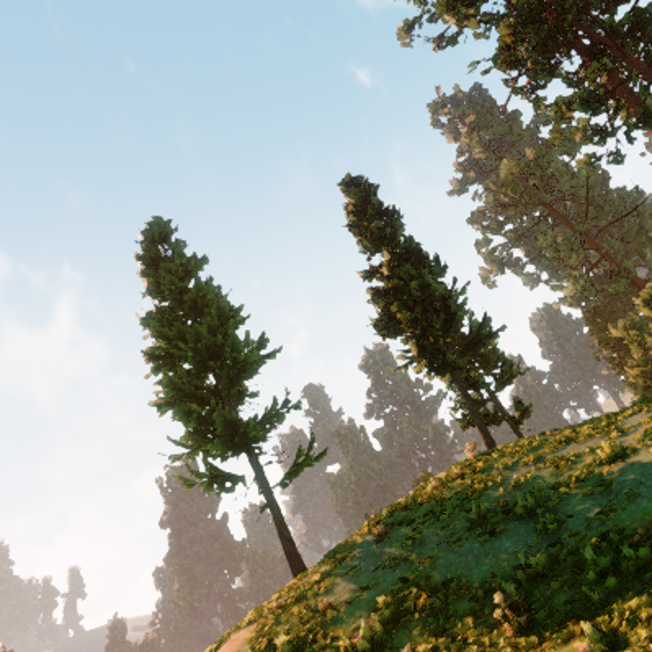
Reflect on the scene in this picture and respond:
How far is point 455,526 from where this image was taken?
14.1 meters

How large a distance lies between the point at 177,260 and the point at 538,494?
1627 centimetres

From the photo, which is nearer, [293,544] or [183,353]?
[293,544]

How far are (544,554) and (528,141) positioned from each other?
221 feet

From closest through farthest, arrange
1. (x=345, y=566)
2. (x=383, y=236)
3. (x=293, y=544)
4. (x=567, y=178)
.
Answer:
1. (x=345, y=566)
2. (x=293, y=544)
3. (x=383, y=236)
4. (x=567, y=178)

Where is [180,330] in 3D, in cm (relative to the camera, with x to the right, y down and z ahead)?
(-553, 5, 2096)

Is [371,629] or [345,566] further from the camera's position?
[345,566]

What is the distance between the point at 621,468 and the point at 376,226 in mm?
16332

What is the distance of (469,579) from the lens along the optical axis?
1181cm

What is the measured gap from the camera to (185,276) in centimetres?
2287

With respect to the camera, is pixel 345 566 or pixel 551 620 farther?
pixel 345 566

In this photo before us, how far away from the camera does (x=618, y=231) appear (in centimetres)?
6423

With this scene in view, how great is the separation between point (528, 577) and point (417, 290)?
15295 millimetres

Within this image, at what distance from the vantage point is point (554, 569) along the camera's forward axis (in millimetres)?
10078

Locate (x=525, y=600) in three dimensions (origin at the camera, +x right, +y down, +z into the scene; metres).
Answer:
(3.76, 5.07, 10.00)

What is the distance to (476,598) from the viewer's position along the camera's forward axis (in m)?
11.1

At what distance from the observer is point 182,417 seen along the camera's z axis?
19391mm

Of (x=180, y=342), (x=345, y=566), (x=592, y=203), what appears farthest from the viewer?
(x=592, y=203)

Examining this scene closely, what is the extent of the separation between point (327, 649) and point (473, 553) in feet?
12.5

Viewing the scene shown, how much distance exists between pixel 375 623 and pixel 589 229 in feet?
181

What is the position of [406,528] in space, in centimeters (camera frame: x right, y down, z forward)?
(233, 564, 1529)

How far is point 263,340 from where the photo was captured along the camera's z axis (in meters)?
21.9

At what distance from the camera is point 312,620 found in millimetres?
13273
